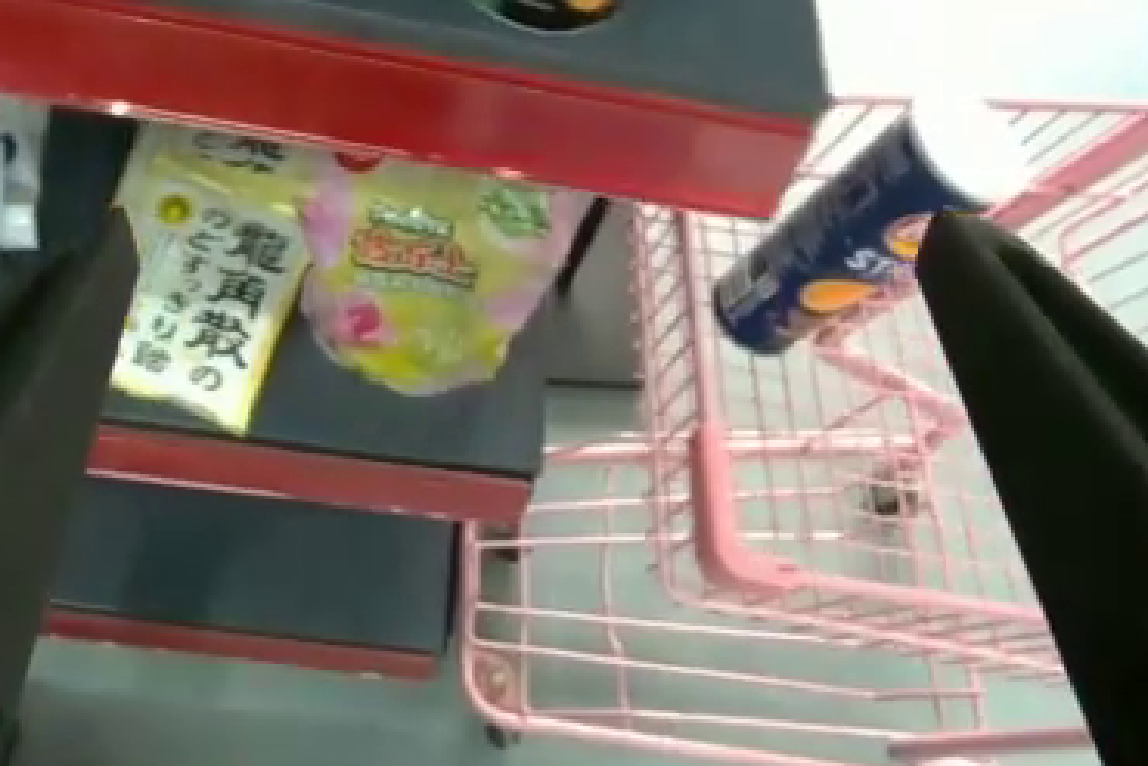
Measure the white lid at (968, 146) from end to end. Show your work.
Actual span ≈ 6.2 cm
Endpoints: (943, 96), (997, 204)
Apparent span = √((997 - 943)² + (204 - 96)²) = 121 px
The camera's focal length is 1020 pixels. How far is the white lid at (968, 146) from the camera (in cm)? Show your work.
Depth = focal length × actual span / apparent span = 1020 × 6.2 / 121 = 52.3 cm
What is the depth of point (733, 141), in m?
0.344
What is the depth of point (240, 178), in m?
0.745
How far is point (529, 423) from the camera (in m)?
0.717
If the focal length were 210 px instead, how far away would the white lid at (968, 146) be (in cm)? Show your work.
Depth = focal length × actual span / apparent span = 210 × 6.2 / 121 = 10.8 cm
